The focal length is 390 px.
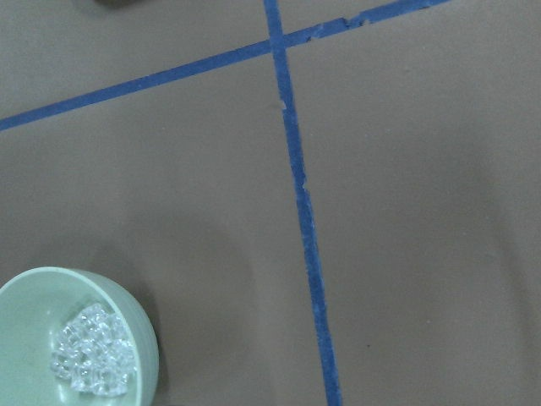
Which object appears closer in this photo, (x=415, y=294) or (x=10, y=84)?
(x=415, y=294)

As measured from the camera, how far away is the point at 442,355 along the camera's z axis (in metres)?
0.242

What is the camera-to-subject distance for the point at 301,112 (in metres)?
0.272

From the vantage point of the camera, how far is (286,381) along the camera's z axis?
0.268m

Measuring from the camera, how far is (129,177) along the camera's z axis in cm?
30.9

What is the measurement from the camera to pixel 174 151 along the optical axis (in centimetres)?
29.8

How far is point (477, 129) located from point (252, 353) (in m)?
0.209

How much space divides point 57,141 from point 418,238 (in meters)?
0.296

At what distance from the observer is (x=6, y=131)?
0.346 metres

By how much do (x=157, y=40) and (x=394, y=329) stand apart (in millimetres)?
273

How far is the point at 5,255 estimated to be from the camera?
0.341m

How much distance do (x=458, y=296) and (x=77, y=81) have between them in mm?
331

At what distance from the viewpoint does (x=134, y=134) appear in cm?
30.9

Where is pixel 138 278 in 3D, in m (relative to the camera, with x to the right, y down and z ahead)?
(-0.104, 0.060, 0.304)

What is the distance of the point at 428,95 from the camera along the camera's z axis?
0.249 meters

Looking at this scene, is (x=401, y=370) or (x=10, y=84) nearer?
(x=401, y=370)

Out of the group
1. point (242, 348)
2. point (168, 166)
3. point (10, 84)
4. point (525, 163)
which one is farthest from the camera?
point (10, 84)

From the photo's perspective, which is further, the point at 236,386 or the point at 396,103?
the point at 236,386

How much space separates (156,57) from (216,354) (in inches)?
9.06

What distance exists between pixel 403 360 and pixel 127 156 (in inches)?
9.81

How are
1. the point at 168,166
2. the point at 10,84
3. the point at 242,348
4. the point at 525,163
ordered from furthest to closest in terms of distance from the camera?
the point at 10,84 > the point at 168,166 > the point at 242,348 > the point at 525,163

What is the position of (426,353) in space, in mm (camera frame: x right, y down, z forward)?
(97, 95, 245)

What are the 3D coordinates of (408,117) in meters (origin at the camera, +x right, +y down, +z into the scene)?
(0.088, -0.055, 0.252)
